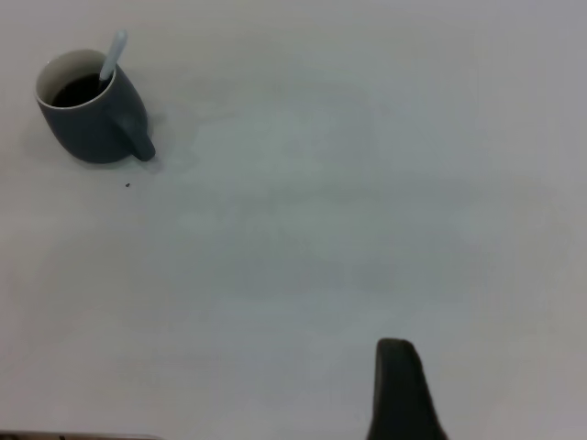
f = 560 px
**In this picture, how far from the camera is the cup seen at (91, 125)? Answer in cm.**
55.0

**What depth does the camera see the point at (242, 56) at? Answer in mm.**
668

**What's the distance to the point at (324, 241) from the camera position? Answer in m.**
0.539

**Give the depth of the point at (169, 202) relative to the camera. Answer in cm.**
57.3

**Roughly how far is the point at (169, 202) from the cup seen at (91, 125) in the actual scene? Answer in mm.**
105

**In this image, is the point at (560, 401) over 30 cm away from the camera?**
yep

